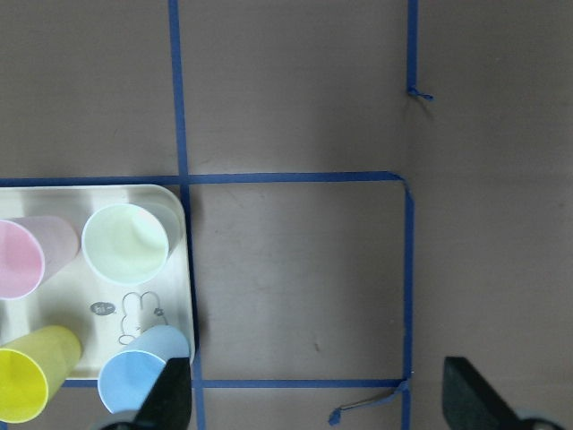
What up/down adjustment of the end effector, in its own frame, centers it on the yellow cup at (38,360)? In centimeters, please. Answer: Move the gripper 10.7 centimeters down.
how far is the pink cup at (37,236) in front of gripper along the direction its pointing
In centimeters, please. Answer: About 21.9 centimeters, forward only.
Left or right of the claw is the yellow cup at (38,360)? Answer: Left, I think.
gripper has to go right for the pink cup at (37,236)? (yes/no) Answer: no
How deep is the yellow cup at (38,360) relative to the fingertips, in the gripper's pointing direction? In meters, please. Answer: Roughly 0.224 meters ahead of the tips.
